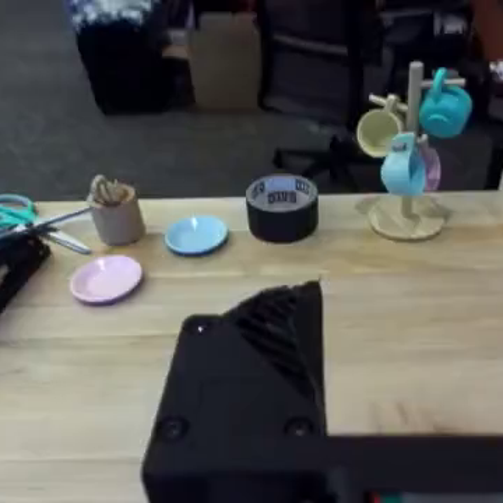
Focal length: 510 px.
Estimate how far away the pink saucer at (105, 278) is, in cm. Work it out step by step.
Real span: about 8.1 cm
Edges: (70, 280), (140, 280)
Span in pixels = 140 - 70 = 70 px
Depth = focal length * real span / span in pixels = 510 * 8.1 / 70 = 59.0 cm
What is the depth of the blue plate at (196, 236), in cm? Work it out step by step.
Real span: about 8.0 cm
Edges: (165, 235), (227, 235)
Span in pixels = 227 - 165 = 62 px
Depth = focal length * real span / span in pixels = 510 * 8.0 / 62 = 65.8 cm
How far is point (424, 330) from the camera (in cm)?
53.2
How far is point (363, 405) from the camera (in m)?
0.462
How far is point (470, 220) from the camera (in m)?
0.687
